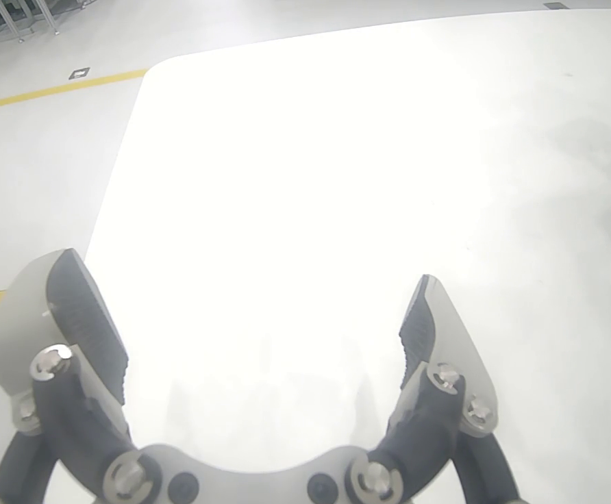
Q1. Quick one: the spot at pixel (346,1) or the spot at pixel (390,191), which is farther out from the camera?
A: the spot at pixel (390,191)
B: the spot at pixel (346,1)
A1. B

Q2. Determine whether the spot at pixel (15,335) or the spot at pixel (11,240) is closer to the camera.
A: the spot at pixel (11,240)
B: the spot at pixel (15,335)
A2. B

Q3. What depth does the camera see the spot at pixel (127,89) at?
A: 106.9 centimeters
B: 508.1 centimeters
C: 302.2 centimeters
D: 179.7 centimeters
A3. D

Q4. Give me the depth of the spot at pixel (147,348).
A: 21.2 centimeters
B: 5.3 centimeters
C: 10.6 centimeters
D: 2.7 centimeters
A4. A

